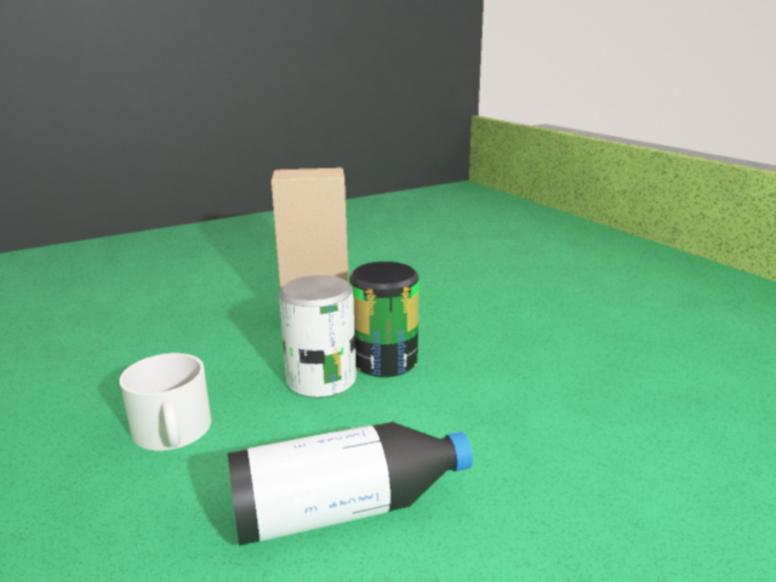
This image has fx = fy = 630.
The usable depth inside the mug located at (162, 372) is 2.2 inches.
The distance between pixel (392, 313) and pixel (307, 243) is 6.5 inches.
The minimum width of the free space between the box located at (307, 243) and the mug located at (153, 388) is 7.2 inches.
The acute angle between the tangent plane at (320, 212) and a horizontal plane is 90°.
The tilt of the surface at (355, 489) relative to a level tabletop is 70°.
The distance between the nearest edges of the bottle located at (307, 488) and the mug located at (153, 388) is 2.9 inches.
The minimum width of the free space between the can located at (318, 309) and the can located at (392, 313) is 0.2 inches.
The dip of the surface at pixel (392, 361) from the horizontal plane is 90°.
